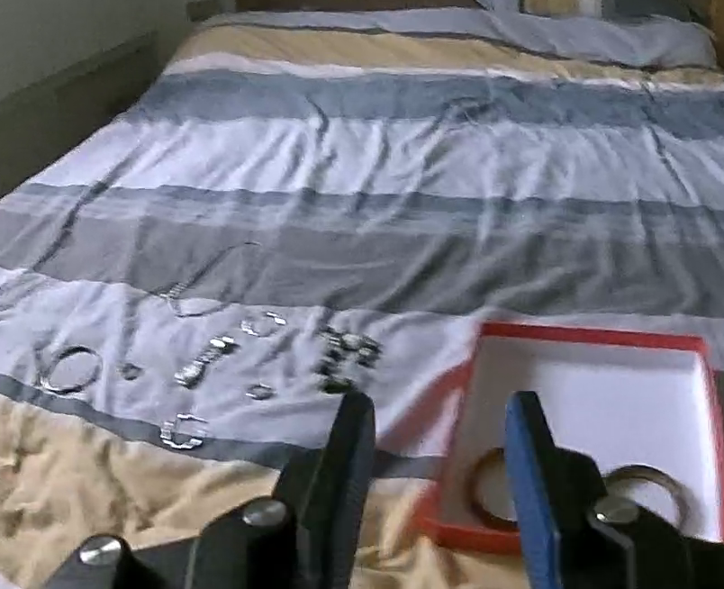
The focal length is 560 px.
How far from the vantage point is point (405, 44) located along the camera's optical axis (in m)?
1.414

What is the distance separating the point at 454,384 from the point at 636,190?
463mm

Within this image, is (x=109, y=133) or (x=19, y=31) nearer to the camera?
(x=109, y=133)

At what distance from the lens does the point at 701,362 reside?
410 millimetres

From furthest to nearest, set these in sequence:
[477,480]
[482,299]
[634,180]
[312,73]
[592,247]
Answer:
[312,73], [634,180], [592,247], [482,299], [477,480]

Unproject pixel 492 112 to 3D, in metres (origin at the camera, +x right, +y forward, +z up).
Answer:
(0.255, 1.042, 0.365)

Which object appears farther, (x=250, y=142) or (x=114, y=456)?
(x=250, y=142)

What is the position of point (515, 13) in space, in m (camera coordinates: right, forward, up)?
(0.441, 1.456, 0.844)

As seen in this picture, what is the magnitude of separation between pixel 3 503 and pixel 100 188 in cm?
64.2

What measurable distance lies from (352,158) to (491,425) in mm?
585

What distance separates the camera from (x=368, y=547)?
1.174ft

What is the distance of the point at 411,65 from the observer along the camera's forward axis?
4.456 feet

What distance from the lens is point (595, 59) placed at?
1.337 meters

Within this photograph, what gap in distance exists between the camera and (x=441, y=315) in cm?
54.8

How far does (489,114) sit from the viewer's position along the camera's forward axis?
1033 mm

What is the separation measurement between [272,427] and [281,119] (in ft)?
2.672

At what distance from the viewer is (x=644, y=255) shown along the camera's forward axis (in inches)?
23.03
